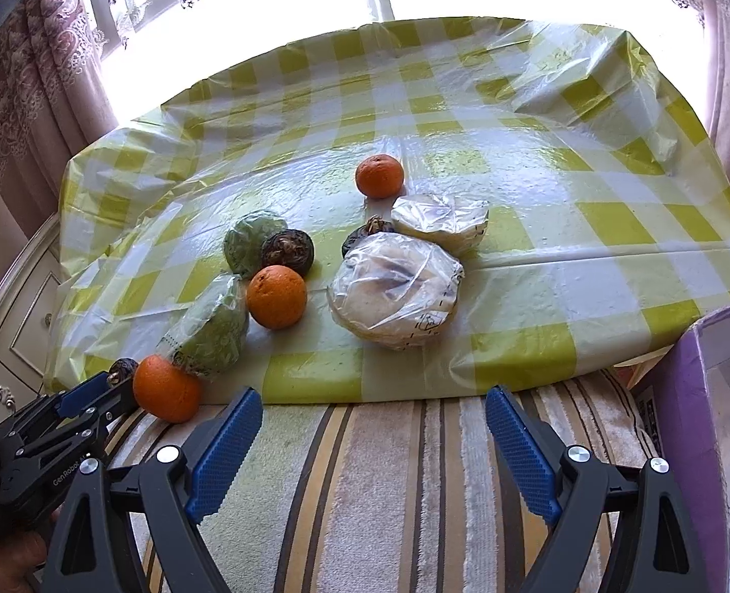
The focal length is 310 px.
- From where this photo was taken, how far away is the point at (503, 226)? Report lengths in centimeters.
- around 20 cm
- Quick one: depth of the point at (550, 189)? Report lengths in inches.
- around 9 in
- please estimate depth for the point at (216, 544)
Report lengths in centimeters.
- around 8 cm
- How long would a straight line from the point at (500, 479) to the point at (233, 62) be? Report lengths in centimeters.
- around 78 cm
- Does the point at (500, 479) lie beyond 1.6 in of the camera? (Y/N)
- Y
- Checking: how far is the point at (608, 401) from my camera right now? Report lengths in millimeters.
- around 131 mm
